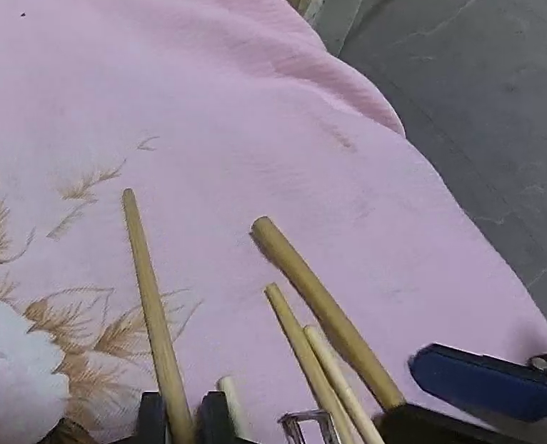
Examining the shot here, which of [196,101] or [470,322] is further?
[196,101]

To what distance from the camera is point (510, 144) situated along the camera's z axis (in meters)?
0.65

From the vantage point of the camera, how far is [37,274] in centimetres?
12.1

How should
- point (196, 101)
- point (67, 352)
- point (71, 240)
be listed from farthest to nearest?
point (196, 101)
point (71, 240)
point (67, 352)

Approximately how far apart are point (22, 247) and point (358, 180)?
0.496 feet

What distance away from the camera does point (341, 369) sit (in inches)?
5.41

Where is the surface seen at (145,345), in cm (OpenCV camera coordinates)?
(-3.8, 3.7, 12.3)

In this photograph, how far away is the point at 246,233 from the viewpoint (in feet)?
0.54

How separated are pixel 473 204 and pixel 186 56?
64.8 centimetres

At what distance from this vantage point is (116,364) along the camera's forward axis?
0.12m

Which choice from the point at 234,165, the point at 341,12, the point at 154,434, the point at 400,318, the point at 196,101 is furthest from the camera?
the point at 341,12

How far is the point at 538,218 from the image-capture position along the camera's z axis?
2.071ft

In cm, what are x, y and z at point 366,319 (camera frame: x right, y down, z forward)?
(3.6, 3.5, 15.9)

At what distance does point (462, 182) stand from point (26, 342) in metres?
0.77

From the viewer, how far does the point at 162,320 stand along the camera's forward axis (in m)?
0.13

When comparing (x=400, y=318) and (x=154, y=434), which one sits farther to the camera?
(x=400, y=318)

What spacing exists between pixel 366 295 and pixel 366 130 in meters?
0.11

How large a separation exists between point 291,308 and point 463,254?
0.11 metres

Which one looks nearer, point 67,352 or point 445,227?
point 67,352

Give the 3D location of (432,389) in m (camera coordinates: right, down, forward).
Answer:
(0.062, 0.058, 0.147)

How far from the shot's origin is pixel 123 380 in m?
0.11

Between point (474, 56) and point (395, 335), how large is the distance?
68.5 cm

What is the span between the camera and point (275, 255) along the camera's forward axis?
0.16 meters
